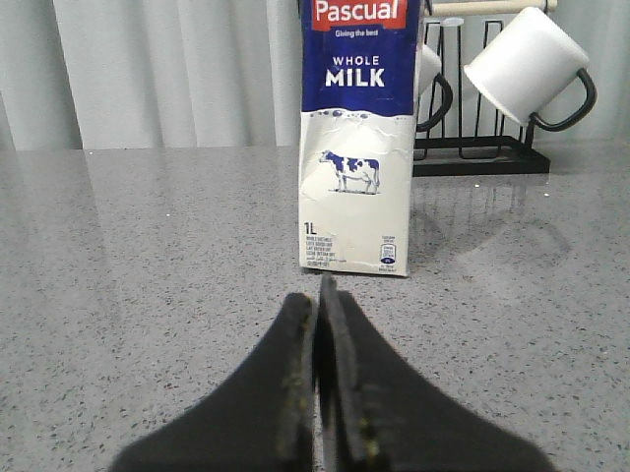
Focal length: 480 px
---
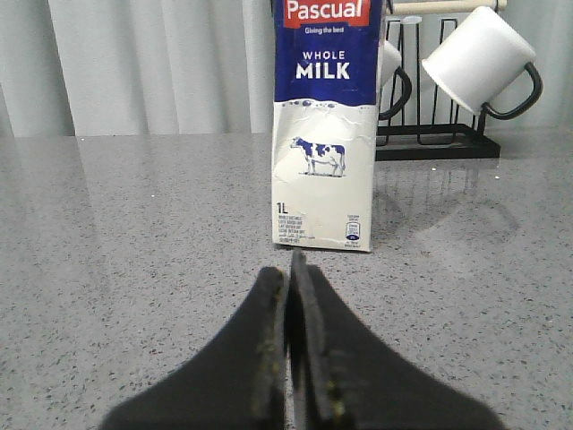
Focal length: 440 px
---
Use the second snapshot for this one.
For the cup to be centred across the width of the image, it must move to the left.
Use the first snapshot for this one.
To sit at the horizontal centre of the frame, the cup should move left.
